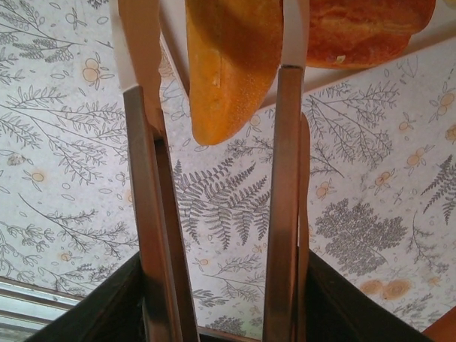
**Question:** Please give the horizontal and the vertical move that line up the jaws with the tray at pixel (351, 74). I need it in centimeters. Return JSON. Count right and down as positive.
**Answer:** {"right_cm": 10.5, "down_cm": -3.1}

**Question:** What is the depth gap between the gripper fingertips and the tray at pixel (351, 74), along the approach direction only? I need it in centimeters. Return JSON.
**Answer:** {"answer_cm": 16.9}

**Question:** how much do i slide the jaws over and up or down so they're lined up on the darker bun at pixel (366, 12)
I need it in centimeters. Return JSON. Positive means right and down.
**Answer:** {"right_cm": 8.8, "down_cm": -7.5}

